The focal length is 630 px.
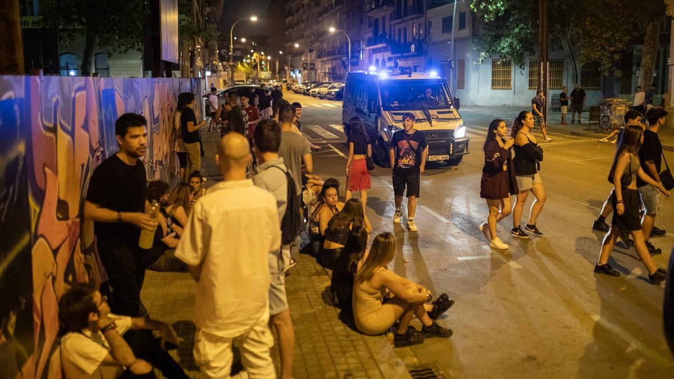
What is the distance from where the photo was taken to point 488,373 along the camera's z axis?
4891 mm

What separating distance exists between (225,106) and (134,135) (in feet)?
41.7

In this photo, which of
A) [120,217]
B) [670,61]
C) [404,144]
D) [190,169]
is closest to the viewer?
[120,217]

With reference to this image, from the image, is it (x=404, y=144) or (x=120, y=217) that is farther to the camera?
(x=404, y=144)

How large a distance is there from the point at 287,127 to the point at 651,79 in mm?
26764

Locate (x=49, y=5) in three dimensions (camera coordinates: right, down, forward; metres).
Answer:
(-13.49, -8.65, 29.67)

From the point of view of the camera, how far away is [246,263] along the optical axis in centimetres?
351

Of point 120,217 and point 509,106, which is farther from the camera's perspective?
point 509,106

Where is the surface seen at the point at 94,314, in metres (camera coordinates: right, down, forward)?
(-1.48, 0.76, 3.86)

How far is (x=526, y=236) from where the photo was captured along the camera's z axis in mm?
8703

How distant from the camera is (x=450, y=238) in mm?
8867

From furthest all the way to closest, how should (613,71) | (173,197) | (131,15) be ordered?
(613,71), (131,15), (173,197)

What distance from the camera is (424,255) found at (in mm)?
8070

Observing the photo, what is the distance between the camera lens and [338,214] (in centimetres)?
684

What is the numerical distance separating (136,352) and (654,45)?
3026 centimetres

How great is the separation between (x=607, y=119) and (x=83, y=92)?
67.7 feet

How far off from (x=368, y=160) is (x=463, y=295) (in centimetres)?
370

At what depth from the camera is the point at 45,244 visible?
3980 millimetres

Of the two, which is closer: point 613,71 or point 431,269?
point 431,269

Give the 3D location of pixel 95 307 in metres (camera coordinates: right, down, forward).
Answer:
(-1.48, 0.72, 3.86)

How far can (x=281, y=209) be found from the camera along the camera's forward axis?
168 inches

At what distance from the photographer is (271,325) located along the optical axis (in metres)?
4.68

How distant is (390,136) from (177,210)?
8.50 metres
